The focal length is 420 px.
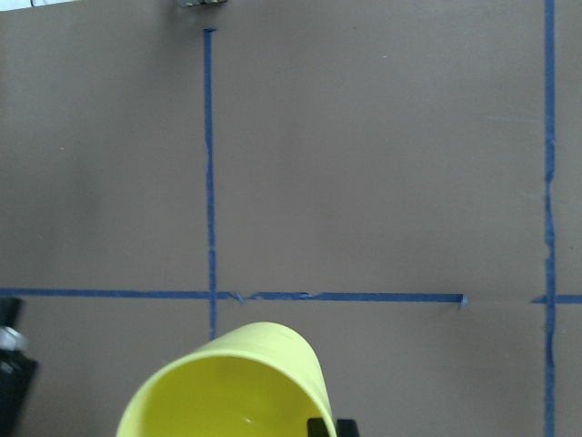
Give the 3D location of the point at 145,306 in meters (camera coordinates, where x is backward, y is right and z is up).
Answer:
(-0.557, -0.195, -0.118)

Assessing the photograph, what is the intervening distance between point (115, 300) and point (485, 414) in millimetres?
480

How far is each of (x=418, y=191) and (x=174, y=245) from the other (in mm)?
315

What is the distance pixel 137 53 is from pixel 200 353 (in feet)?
1.649

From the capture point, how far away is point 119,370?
0.564 metres

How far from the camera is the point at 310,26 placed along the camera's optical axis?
51.5 cm

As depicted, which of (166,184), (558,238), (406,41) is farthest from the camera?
(166,184)

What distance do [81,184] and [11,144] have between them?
0.127 m

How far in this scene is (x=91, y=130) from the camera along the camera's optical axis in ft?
1.875

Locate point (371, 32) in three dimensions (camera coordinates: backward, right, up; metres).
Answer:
(-0.501, 0.095, 0.220)

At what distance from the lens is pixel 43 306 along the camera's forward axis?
23.07 inches

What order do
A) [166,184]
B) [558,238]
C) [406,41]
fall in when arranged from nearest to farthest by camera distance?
[558,238] → [406,41] → [166,184]

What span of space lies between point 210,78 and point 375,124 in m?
0.218

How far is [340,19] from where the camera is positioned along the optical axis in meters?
0.508

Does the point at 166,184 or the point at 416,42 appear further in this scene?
the point at 166,184

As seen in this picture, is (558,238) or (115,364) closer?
(558,238)

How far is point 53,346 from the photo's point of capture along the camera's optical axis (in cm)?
58.3

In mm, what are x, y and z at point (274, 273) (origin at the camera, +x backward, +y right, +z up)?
(-525, -22, -70)

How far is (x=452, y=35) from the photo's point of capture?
0.484 m

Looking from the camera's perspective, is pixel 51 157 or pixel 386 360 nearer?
pixel 386 360

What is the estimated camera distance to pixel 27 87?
590 mm

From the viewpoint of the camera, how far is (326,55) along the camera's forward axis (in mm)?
512

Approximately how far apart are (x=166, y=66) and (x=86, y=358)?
0.408m
